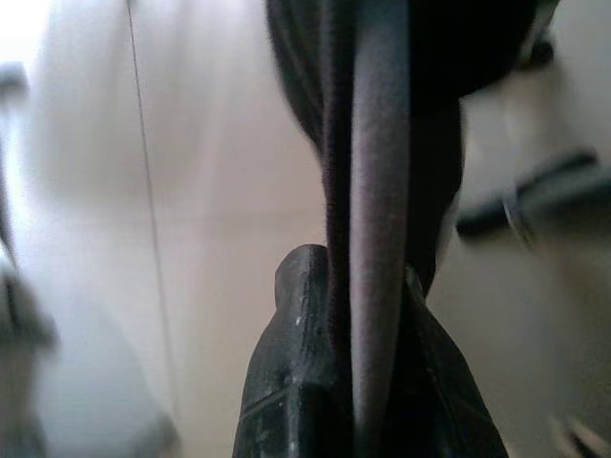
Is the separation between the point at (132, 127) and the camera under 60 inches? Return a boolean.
True
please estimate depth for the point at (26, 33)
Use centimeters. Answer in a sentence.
Seen from the camera, the point at (26, 33) lies at a depth of 96.9 centimeters.
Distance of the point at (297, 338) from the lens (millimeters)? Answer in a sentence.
The camera sees the point at (297, 338) at a depth of 62 millimeters.
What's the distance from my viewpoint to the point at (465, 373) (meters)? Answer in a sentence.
The z-distance from the camera to the point at (465, 373) is 0.063 meters.
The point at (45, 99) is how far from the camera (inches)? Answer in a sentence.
Seen from the camera, the point at (45, 99) lies at a depth of 38.1 inches.
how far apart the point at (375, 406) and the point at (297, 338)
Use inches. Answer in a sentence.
The point at (375, 406) and the point at (297, 338) sit about 0.6 inches from each other.
